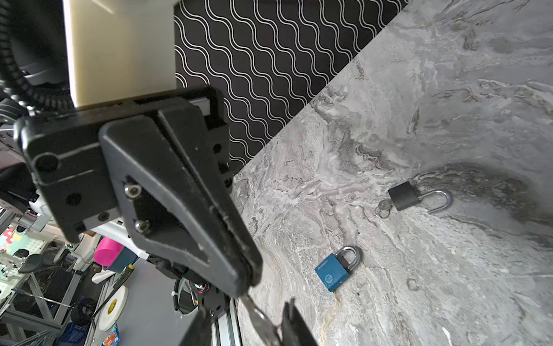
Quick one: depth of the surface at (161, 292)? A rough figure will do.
578 millimeters
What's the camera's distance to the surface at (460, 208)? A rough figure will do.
313 millimeters
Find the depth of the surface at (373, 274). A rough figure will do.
324 millimeters
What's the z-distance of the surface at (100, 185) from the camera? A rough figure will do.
109 millimeters
